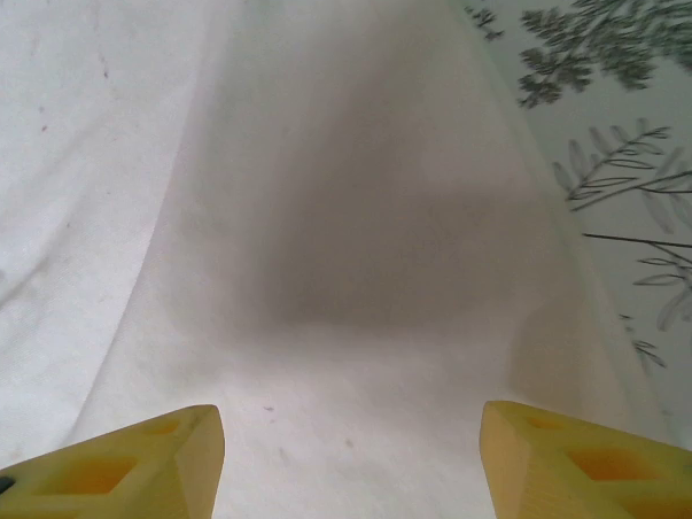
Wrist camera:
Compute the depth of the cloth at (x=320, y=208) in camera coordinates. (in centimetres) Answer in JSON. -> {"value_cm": 11.7}
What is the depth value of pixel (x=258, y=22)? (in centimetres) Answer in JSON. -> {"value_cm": 11.9}
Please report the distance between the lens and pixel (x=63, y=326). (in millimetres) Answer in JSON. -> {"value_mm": 146}
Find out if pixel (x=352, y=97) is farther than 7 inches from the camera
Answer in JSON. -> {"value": false}
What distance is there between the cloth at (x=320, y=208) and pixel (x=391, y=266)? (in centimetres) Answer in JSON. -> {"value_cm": 2.4}
